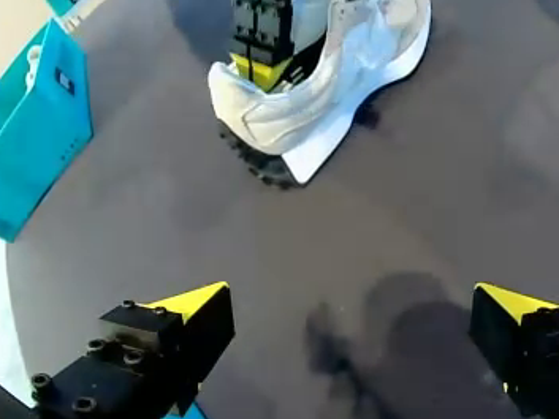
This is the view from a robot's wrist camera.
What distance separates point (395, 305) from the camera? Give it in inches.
9.4 in.
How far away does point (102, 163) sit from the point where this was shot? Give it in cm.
44.2 cm.
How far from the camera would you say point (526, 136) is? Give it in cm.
23.3 cm.
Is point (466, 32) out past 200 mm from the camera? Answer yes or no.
Yes.
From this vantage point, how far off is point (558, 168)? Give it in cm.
21.3 cm.
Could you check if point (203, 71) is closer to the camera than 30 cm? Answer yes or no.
No.
